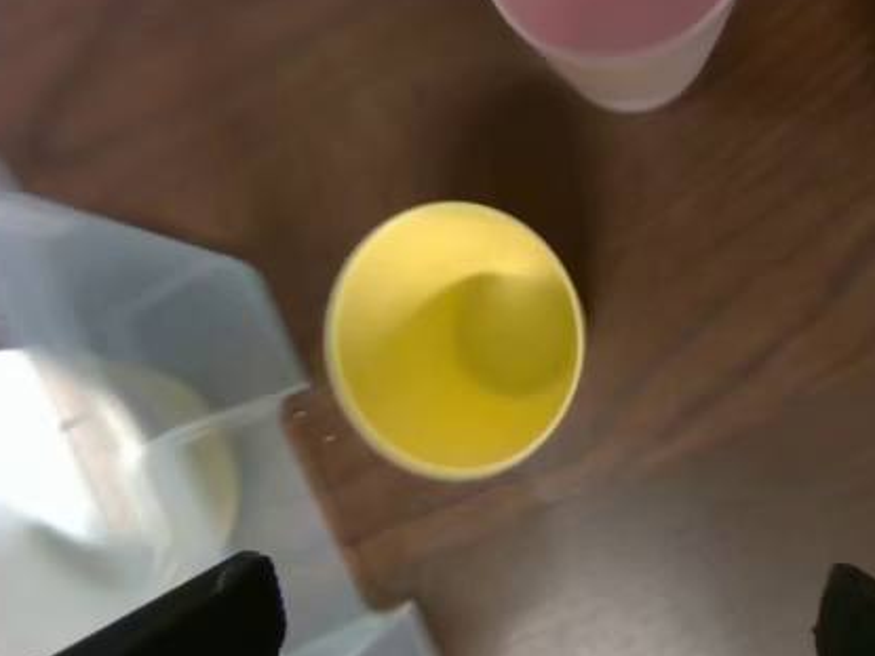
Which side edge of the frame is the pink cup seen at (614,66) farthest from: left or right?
Left.
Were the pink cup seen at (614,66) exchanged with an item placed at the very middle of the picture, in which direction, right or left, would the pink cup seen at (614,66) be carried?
Left.
